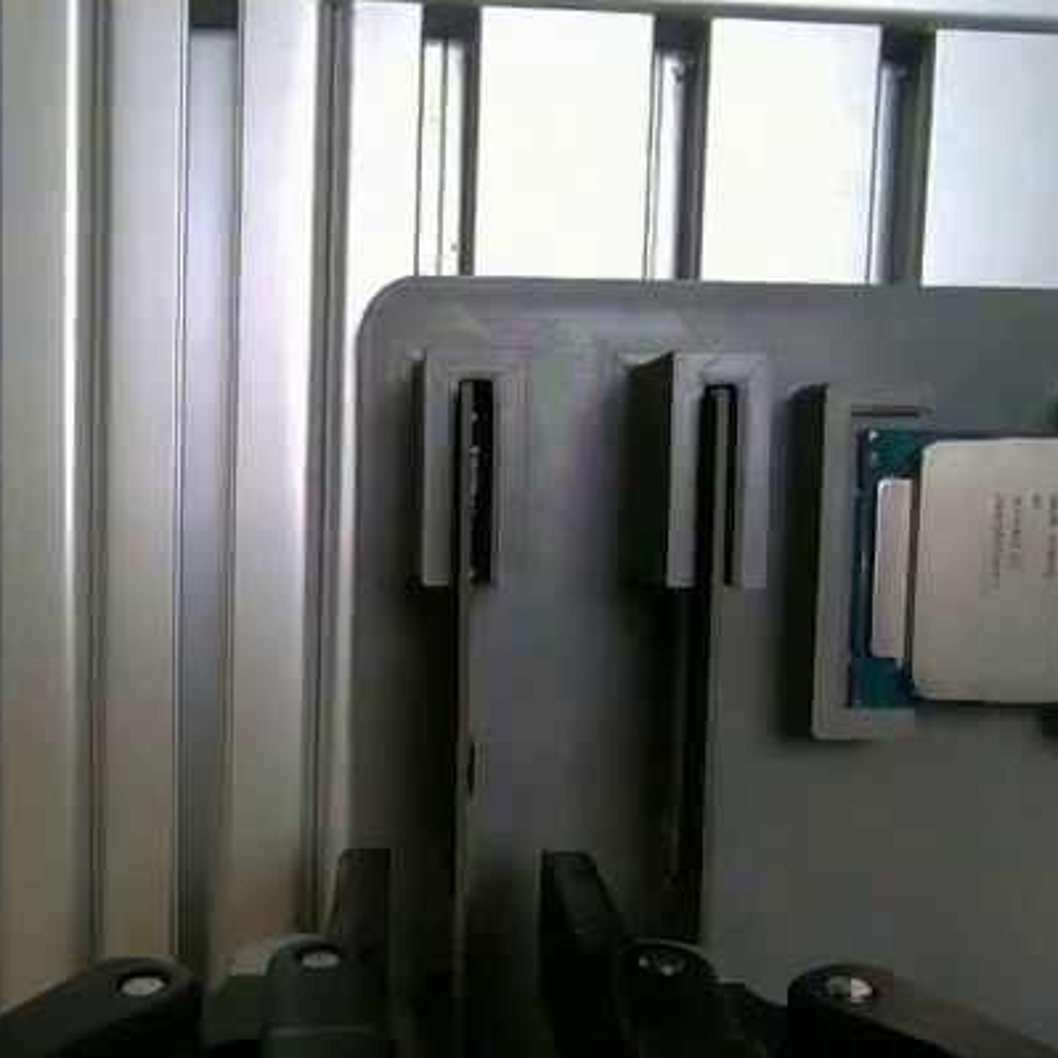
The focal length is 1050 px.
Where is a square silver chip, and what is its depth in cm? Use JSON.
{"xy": [1030, 526], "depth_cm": 16.4}
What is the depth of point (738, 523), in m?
0.153
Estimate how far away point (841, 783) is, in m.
0.180
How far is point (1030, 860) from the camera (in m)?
0.182
